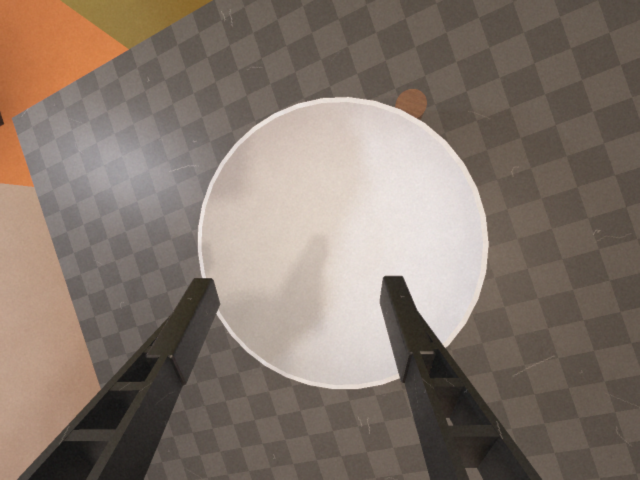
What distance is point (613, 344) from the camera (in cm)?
20.5

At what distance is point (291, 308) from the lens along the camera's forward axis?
0.776 feet

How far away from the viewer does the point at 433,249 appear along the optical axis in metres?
0.206

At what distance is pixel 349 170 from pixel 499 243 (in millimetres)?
134

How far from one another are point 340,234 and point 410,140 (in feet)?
0.306

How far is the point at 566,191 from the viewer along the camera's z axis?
20.5cm

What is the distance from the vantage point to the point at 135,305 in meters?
0.288

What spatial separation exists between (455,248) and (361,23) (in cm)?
20.1

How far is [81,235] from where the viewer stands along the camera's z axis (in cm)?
29.7

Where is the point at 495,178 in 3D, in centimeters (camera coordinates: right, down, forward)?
(13.9, -4.9, 21.4)

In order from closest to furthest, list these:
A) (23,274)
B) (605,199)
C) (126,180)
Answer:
(605,199) → (126,180) → (23,274)

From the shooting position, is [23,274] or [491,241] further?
[23,274]

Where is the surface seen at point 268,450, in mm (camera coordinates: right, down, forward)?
(-51, 209, 267)

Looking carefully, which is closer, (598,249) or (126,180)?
(598,249)

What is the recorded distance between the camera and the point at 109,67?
10.94 inches

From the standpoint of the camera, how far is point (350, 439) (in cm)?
25.0
